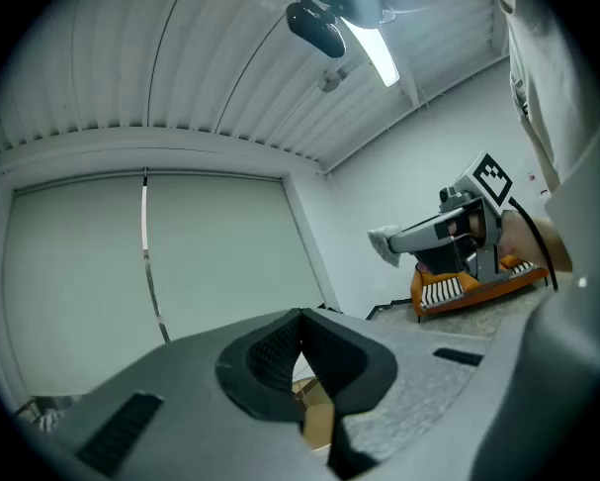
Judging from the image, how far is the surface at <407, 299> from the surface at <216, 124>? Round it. Roughly 3.7 metres
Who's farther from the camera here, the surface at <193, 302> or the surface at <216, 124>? The surface at <216, 124>
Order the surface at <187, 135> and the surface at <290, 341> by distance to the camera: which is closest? The surface at <290, 341>
